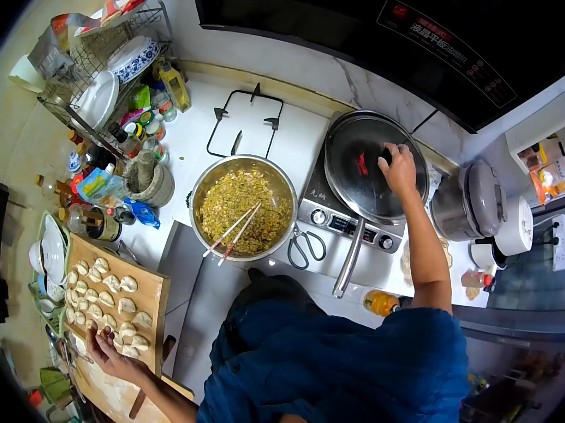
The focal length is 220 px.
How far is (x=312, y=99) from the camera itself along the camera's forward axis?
0.682 meters

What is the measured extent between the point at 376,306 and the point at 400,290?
0.642 metres

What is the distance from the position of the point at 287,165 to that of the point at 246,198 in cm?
16.8

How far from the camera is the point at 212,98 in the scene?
70.8 centimetres

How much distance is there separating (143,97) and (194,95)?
21.3 cm

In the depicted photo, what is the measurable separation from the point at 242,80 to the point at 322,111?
320 millimetres

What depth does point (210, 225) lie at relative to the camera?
22.24 inches

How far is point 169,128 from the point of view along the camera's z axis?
0.693 meters

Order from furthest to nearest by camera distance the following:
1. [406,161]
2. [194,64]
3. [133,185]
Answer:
[194,64], [133,185], [406,161]

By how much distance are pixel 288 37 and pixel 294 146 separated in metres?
0.358

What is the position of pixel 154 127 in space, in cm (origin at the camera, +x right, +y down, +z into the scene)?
(-43.6, -27.4, 59.8)

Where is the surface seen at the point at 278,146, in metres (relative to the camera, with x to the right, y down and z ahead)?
(-0.015, -0.214, 0.691)

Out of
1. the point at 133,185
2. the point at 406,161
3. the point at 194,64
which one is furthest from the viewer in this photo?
the point at 194,64

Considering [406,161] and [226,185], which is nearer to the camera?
[406,161]

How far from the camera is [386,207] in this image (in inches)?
21.30

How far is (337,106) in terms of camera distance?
67.2cm

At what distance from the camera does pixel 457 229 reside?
24.38 inches

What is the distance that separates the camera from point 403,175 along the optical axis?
1.386 ft

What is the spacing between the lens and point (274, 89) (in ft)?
2.291

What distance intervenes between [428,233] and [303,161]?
446mm

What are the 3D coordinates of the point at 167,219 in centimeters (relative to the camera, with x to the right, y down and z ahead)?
(-37.0, 2.9, 62.6)

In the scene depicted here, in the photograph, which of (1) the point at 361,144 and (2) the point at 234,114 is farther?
(2) the point at 234,114

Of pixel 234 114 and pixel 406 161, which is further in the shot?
pixel 234 114
